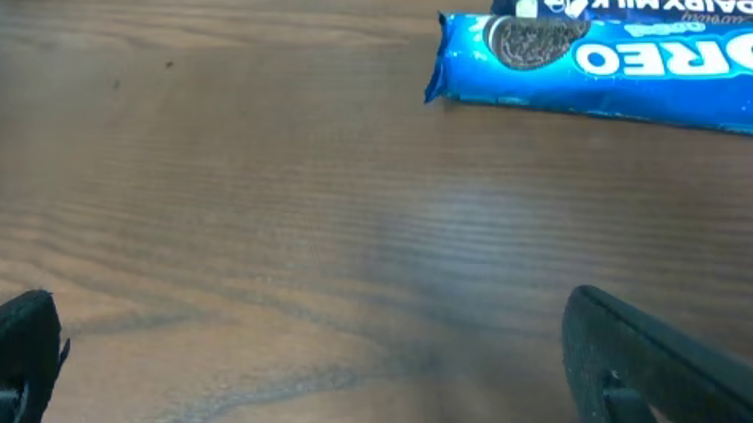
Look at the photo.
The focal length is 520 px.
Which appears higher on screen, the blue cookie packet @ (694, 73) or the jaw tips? The blue cookie packet @ (694, 73)
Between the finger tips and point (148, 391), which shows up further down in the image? Point (148, 391)
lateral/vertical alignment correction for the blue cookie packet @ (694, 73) Right by 16.3 centimeters; up by 0.8 centimeters
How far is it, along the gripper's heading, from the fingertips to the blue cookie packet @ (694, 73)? 13.6 centimeters
